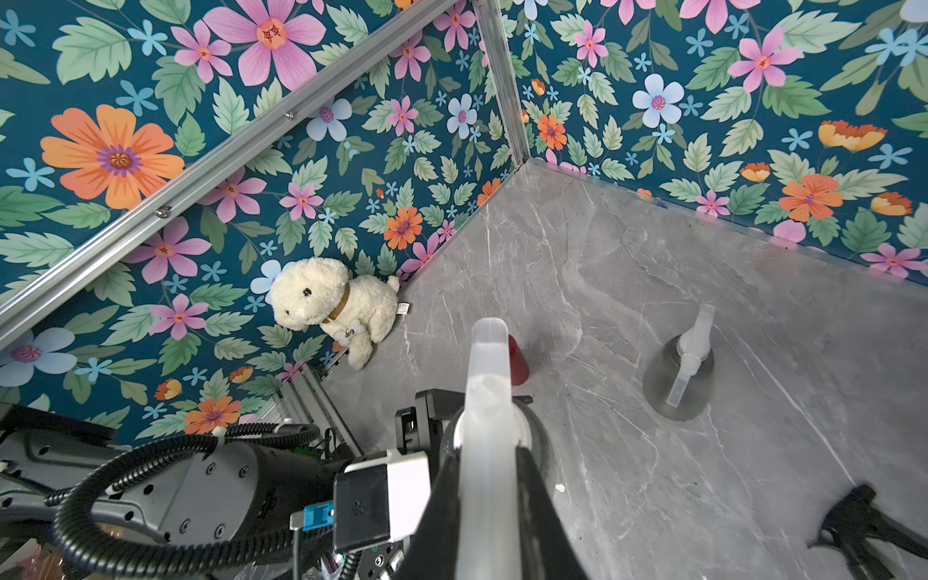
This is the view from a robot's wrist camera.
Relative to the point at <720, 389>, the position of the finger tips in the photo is lower.
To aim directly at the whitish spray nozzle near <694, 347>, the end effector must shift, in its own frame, down.
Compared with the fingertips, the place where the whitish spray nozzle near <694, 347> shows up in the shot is higher.
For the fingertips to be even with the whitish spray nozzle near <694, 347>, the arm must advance 21.2 cm.
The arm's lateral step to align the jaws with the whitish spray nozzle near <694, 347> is 21.8 cm right.
